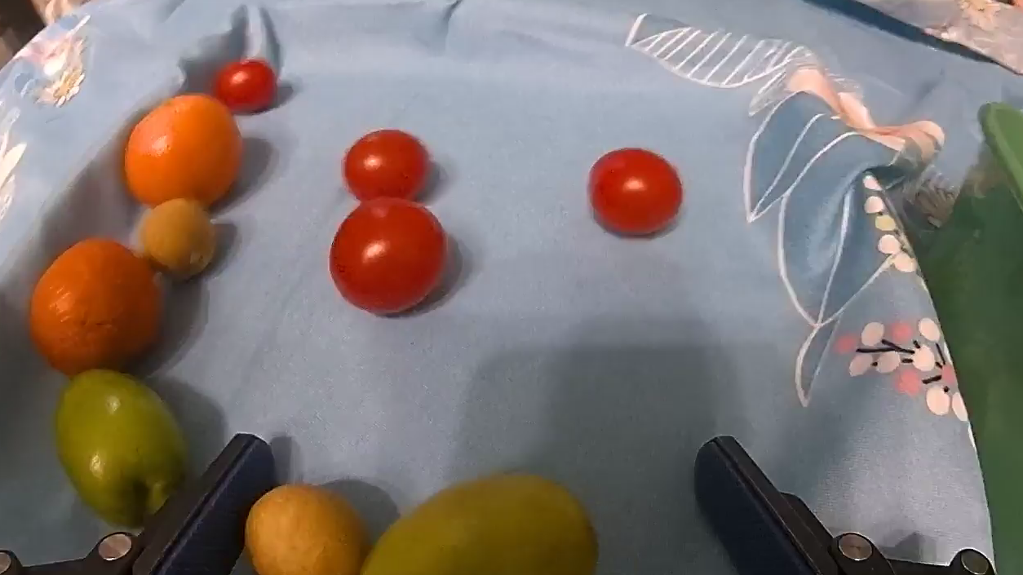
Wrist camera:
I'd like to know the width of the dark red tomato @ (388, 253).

I'd estimate 3.1 centimeters.

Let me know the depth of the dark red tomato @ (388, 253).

Looks like 12.3 centimeters.

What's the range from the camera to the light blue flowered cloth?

Somewhere near 19.9 centimeters.

